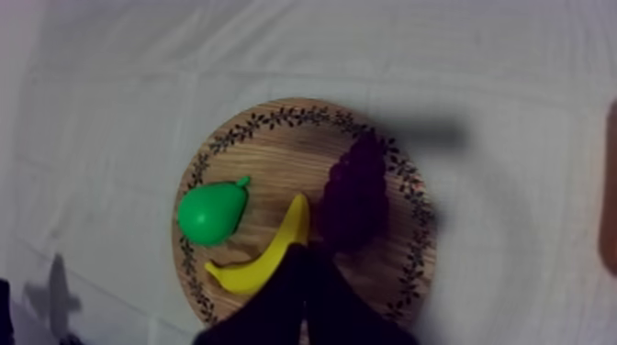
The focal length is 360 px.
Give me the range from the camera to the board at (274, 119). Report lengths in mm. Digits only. 394
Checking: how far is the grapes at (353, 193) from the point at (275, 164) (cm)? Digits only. 10.9
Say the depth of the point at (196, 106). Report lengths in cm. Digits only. 43.4
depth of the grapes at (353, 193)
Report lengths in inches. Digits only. 12.9
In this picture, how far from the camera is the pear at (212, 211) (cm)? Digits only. 35.9
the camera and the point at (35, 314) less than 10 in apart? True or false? false
